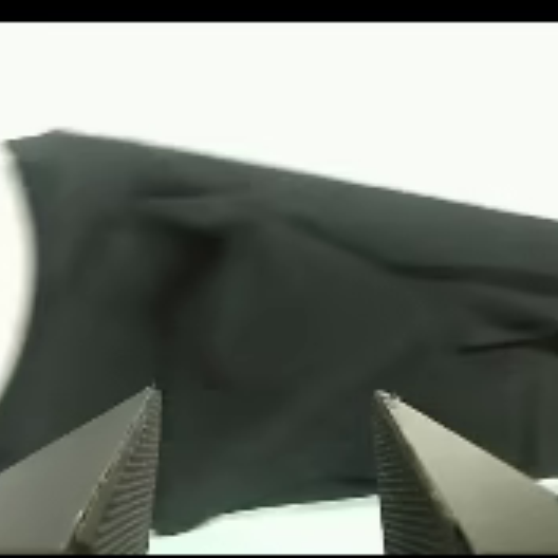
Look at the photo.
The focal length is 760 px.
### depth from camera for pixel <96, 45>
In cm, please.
34.5

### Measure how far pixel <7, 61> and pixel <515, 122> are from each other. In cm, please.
30.0

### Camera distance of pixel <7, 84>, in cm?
32.7

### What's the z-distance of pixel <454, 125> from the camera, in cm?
45.1

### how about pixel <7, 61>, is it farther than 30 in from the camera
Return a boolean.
False

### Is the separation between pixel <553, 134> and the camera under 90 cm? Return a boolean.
True

